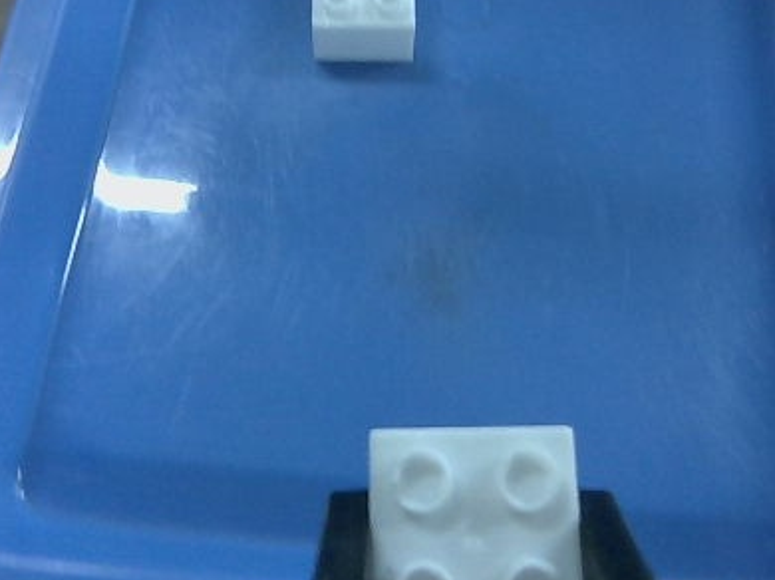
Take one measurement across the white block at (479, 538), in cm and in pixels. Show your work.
True size ≈ 3.0 cm
Opposite edges: (373, 540), (578, 537)
Size in pixels = √((578 - 373)² + (540 - 537)²) = 205 px
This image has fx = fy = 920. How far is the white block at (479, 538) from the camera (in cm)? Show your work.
Depth = focal length × true size / size in pixels = 920 × 3.0 / 205 = 13.5 cm
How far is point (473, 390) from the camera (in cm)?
25.9
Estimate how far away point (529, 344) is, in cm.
26.5
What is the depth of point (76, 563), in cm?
21.9
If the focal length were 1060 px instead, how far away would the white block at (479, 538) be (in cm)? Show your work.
Depth = focal length × true size / size in pixels = 1060 × 3.0 / 205 = 15.5 cm
